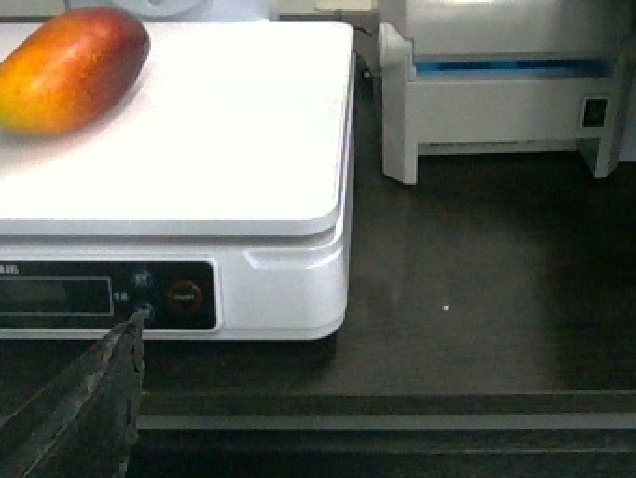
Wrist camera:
Q: How wide should I open the fingers to get around the mango?
Options: 0.028 m | 0.060 m | 0.129 m
A: 0.060 m
Q: Where along the depth axis is the mango, counting from the camera?
Options: 0.726 m | 0.409 m
A: 0.409 m
